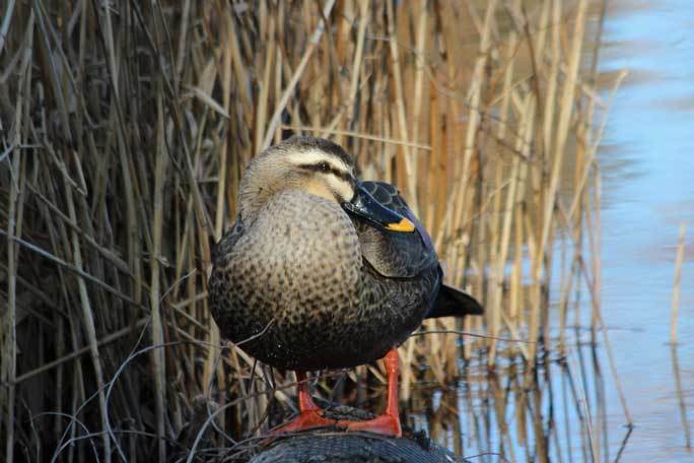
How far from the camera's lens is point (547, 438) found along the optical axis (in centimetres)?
920

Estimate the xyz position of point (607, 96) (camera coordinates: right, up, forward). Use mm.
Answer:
(1572, 812, 15719)

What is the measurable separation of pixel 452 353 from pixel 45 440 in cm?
207

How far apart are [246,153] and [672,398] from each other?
6.66ft

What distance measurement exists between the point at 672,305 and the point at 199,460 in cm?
330

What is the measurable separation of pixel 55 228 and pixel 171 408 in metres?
0.83

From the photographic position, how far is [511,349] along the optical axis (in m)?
10.5

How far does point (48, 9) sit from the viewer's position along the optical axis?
310 inches

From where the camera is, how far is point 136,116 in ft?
25.8

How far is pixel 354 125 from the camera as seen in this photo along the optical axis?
30.7 ft

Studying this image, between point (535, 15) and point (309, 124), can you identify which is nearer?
point (309, 124)

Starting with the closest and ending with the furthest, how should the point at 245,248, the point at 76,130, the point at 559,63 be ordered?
the point at 245,248
the point at 76,130
the point at 559,63

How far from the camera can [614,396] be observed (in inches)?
383

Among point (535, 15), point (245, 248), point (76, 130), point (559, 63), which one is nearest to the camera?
point (245, 248)

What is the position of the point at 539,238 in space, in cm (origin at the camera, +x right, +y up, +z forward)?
(74, -3, 1004)

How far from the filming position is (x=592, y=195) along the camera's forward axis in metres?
13.6

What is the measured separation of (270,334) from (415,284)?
78 centimetres

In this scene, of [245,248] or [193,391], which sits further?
[193,391]

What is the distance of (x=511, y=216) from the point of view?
10.1 metres

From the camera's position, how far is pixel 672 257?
12086 mm

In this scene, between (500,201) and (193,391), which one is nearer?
(193,391)

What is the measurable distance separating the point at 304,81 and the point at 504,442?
4.76ft

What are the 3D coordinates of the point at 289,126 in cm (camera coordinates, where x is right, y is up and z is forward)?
(-20, 36, 891)
